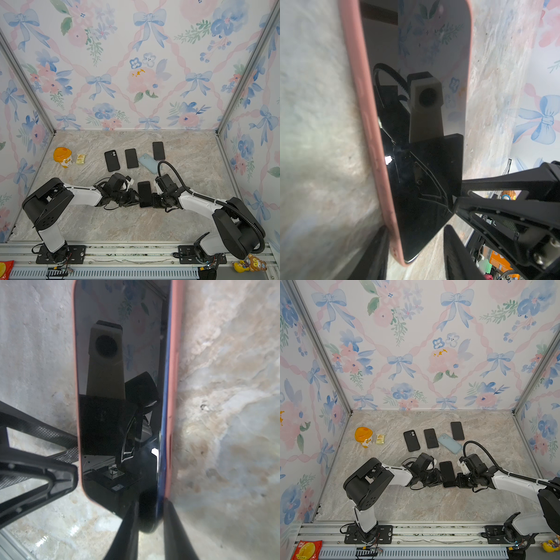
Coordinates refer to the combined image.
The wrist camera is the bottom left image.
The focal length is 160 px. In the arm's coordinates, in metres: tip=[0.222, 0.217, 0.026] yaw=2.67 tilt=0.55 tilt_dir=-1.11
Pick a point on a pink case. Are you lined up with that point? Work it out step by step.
Pink case: pixel (175, 352)
Spot straight below the gripper: (151, 507)
Error right in the image ≈ 0.012 m
Error up in the image ≈ 0.085 m
Image right, in the arm's axes = (cos(yaw), sin(yaw)) = (cos(2.67), sin(2.67)) = (-0.891, 0.454)
Image up, in the arm's axes = (-sin(yaw), cos(yaw)) = (-0.454, -0.891)
Move = error right * image right + error up * image up = 0.012 * (-0.891, 0.454) + 0.085 * (-0.454, -0.891) = (-0.049, -0.070) m
New position = tip + move = (0.222, 0.217) + (-0.049, -0.070) = (0.173, 0.147) m
Distance to move = sqrt((-0.049)^2 + (-0.070)^2) = 0.085 m
Lined up (within 0.02 m)? 0.085 >= 0.02, so no
